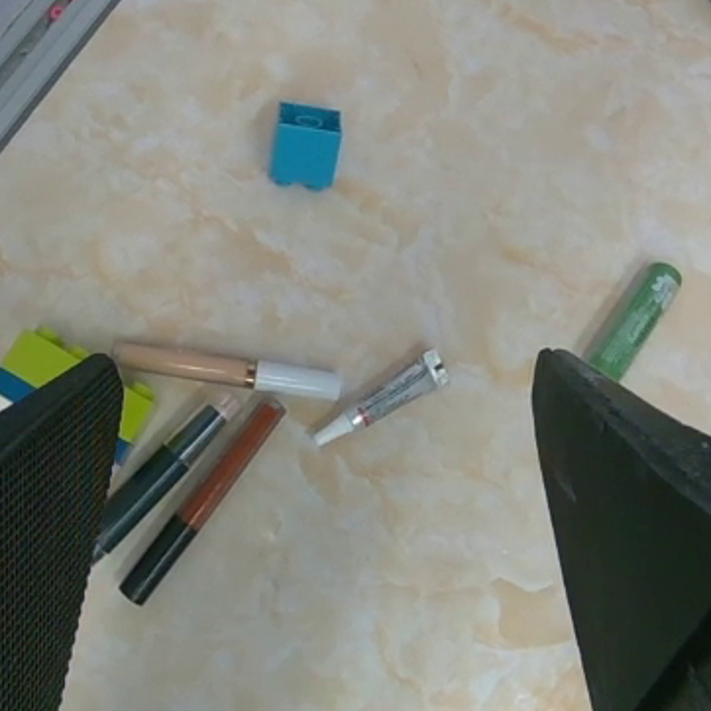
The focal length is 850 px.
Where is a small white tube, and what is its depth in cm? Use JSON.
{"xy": [425, 378], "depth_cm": 40.0}
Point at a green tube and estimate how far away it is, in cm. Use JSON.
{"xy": [621, 338], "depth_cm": 41.3}
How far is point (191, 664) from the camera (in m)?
0.362
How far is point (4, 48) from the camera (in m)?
0.437
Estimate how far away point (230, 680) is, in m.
0.362
